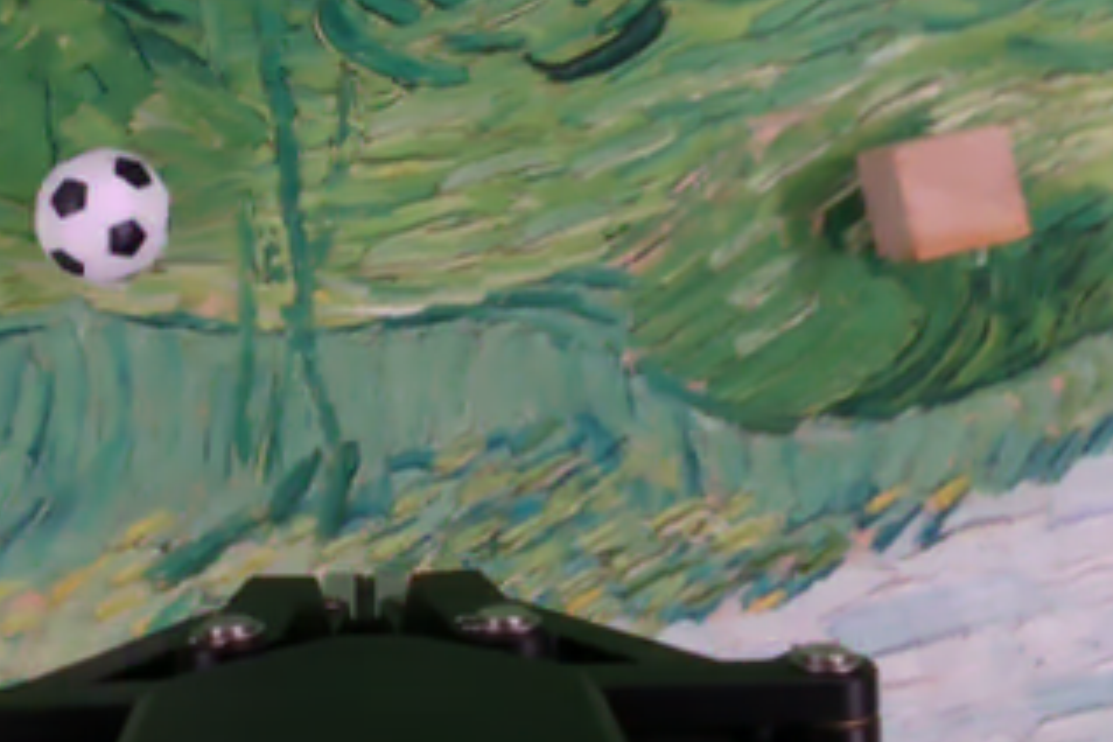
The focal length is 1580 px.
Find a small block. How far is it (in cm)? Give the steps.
Location: (943, 194)
Edge pixels: (930, 137), (956, 253)
Size in pixels = sqrt((956 - 930)**2 + (253 - 137)**2) = 119 px
Actual size ~ 3.1 cm
Depth = focal length * actual size / size in pixels = 1580 * 3.1 / 119 = 41.2 cm
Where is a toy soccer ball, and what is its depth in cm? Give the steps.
Location: (103, 194)
Edge pixels: (36, 218), (166, 218)
Size in pixels = 166 - 36 = 130 px
Actual size ~ 3.3 cm
Depth = focal length * actual size / size in pixels = 1580 * 3.3 / 130 = 40.1 cm
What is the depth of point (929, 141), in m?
0.41
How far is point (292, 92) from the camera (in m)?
0.44
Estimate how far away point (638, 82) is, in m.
0.44
